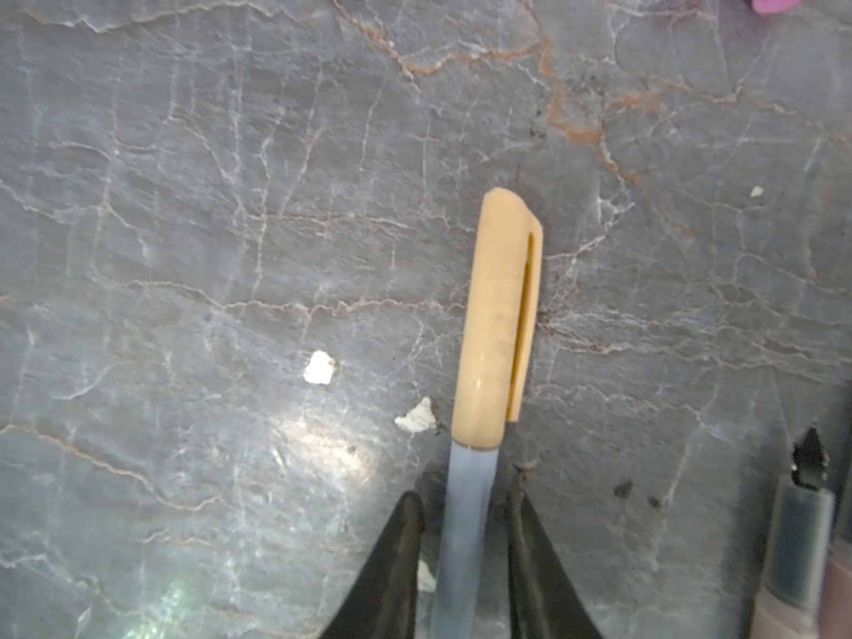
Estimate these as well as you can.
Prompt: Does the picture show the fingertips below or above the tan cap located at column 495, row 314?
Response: Below.

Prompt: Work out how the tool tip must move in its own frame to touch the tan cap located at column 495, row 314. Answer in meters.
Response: Right by 0.008m, up by 0.049m, forward by 0.013m.

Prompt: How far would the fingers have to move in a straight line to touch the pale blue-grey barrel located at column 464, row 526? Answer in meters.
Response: 0.011m.

